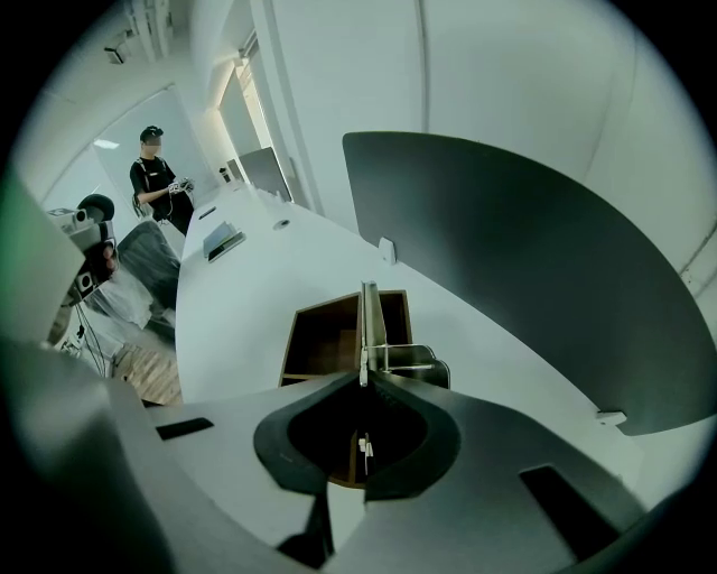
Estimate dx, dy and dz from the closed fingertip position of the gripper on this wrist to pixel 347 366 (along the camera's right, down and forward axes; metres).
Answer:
(-0.011, 0.070, 0.143)

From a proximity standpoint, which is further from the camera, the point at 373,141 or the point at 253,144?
the point at 253,144

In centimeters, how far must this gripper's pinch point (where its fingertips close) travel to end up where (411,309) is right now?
22.5

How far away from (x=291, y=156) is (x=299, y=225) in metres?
0.307

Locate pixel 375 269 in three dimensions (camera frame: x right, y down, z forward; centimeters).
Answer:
(3.7, -4.0, 37.5)

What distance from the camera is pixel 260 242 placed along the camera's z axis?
527mm

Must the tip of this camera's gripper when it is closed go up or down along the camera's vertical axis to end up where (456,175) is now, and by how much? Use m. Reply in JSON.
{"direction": "up", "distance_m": 0.186}

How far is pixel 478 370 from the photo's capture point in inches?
8.75

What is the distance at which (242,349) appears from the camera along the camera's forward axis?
0.304 metres

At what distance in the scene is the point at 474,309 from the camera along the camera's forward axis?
27.9 cm

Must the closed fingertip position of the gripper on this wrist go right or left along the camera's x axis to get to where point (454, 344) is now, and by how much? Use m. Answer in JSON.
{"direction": "right", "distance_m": 0.167}

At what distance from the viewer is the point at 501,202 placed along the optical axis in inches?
5.61

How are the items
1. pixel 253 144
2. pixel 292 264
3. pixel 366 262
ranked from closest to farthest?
pixel 366 262, pixel 292 264, pixel 253 144

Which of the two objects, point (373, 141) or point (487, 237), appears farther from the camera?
point (373, 141)

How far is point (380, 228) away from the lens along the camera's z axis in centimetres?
33.9

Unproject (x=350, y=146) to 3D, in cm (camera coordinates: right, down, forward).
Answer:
(-1.6, -24.3, 24.1)

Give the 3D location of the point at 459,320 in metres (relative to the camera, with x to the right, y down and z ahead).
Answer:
(0.181, 0.059, 0.276)

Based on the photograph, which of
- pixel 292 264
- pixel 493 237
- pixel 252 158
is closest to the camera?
pixel 493 237

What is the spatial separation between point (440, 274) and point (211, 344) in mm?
535

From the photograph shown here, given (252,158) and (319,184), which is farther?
(252,158)

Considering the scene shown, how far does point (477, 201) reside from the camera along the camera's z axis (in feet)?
0.538

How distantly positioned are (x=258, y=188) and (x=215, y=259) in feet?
2.358

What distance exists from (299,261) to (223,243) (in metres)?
0.423

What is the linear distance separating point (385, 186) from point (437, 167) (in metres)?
0.099

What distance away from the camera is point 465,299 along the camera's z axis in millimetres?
287

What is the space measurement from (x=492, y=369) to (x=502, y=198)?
0.251 meters

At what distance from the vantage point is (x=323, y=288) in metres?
0.365
